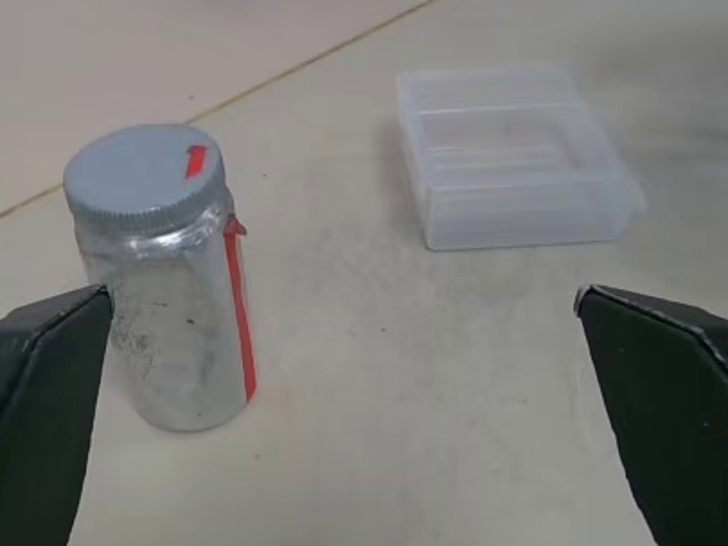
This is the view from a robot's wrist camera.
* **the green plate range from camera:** not in the image
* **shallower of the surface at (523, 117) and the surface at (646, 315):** the surface at (646, 315)
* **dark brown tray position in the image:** no dark brown tray visible
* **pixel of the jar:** (168, 288)
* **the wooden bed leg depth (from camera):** no wooden bed leg visible
